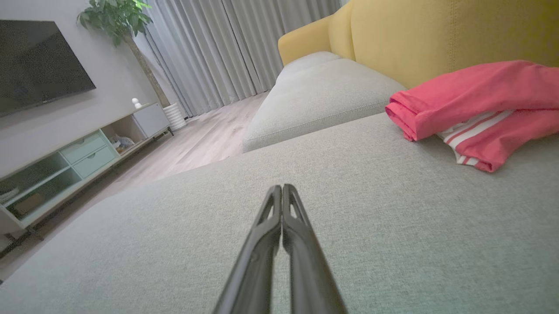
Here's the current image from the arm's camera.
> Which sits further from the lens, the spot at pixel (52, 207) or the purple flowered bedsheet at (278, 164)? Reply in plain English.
This image doesn't seem to have a purple flowered bedsheet in it.
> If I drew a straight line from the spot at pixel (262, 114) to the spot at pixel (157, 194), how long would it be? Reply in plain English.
distance from the spot at pixel (262, 114) to the spot at pixel (157, 194) is roughly 478 millimetres
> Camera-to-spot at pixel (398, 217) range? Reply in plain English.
The distance between the camera and the spot at pixel (398, 217) comes out to 196 millimetres.
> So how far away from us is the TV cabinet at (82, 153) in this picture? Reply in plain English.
The picture puts the TV cabinet at (82, 153) at a depth of 1824 millimetres.
